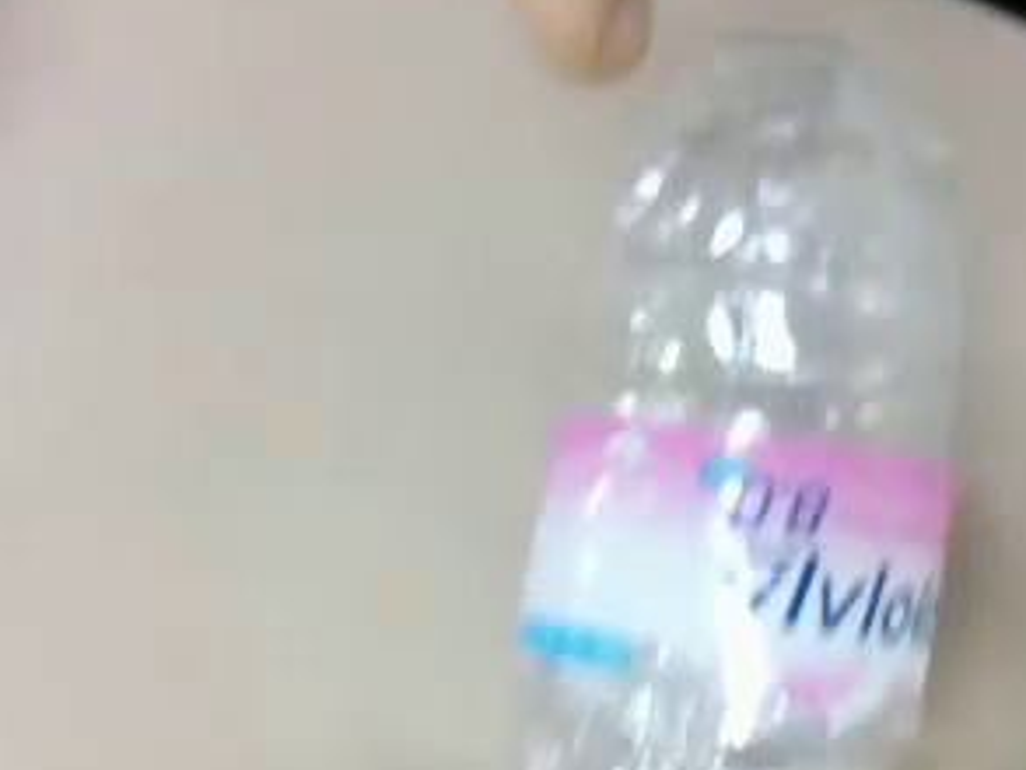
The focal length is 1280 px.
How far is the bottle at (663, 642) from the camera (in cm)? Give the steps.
Physical size ≈ 5.1 cm
Edge pixels: (524, 619), (917, 686)
Size in pixels = √((917 − 524)² + (686 − 619)²) = 399 px
Distance = focal length × physical size / size in pixels = 1280 × 5.1 / 399 = 16.4 cm
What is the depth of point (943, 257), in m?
0.166
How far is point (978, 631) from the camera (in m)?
0.193
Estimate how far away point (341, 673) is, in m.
0.215
